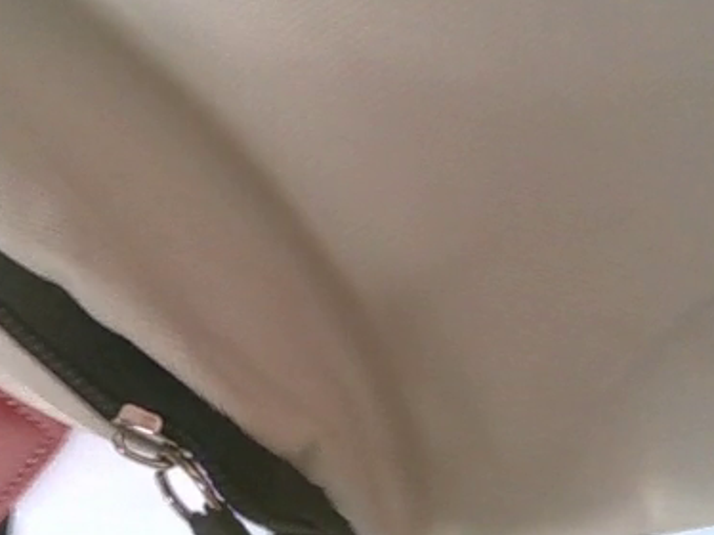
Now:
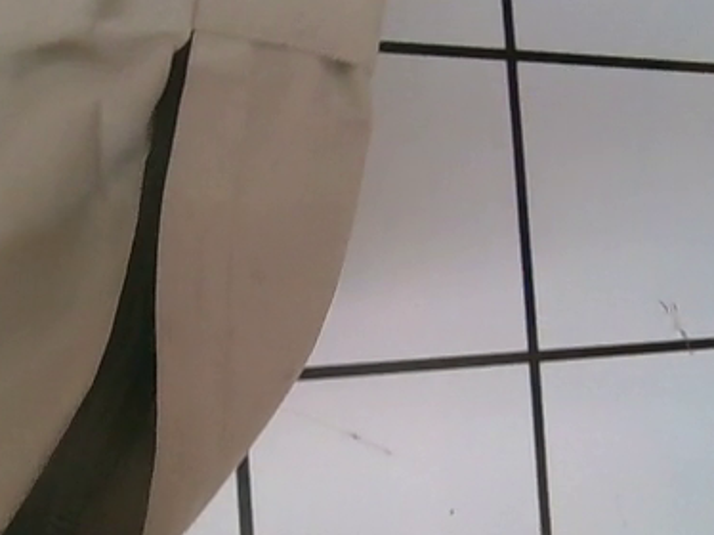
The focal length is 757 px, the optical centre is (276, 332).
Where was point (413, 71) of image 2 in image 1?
out of view
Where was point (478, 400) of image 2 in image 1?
out of view
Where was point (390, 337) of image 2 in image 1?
out of view
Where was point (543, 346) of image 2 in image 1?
out of view
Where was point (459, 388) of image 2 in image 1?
out of view
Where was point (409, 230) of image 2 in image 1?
out of view
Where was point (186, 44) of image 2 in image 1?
out of view
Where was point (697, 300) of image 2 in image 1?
out of view
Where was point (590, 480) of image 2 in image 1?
out of view
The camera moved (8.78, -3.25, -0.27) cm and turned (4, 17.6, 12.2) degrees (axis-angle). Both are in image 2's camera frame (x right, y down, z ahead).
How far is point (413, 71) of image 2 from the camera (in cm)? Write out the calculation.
In image 1: out of view, so can't triangulate
Depth by eye ≈ 23.8 cm
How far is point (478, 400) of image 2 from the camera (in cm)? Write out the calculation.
In image 1: out of view, so can't triangulate
Depth by eye ≈ 24.0 cm
